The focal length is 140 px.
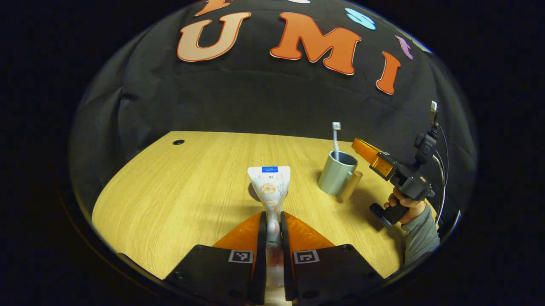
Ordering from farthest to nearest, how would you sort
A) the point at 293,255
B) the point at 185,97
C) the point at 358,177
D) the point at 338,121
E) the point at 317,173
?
the point at 338,121 → the point at 185,97 → the point at 317,173 → the point at 358,177 → the point at 293,255

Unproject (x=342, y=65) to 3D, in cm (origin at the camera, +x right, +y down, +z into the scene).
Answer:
(30.5, -46.0, 41.8)

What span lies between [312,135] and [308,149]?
186 millimetres

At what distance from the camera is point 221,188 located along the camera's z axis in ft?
0.86

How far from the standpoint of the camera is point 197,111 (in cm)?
51.9

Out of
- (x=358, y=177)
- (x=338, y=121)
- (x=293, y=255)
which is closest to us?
(x=293, y=255)

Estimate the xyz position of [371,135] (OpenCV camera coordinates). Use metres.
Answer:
(0.603, -0.144, 0.670)

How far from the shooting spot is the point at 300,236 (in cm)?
9.2

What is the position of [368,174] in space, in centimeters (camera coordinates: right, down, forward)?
(32.1, 7.0, 38.0)

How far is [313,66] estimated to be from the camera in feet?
1.42

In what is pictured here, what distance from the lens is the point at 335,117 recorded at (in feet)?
1.99

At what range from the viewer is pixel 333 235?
18.1 cm

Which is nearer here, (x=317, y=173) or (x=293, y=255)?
(x=293, y=255)

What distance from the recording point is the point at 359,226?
0.19 m

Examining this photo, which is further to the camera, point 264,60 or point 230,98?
point 230,98

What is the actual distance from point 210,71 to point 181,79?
0.485 feet

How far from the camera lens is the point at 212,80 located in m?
0.43

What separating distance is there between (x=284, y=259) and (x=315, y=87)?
24.63 inches

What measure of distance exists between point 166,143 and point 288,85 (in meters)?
0.57

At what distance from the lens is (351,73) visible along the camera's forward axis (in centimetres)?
44.5

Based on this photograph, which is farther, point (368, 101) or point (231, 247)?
point (368, 101)

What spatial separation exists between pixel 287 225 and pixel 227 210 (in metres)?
0.14

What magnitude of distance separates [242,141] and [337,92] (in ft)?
1.63
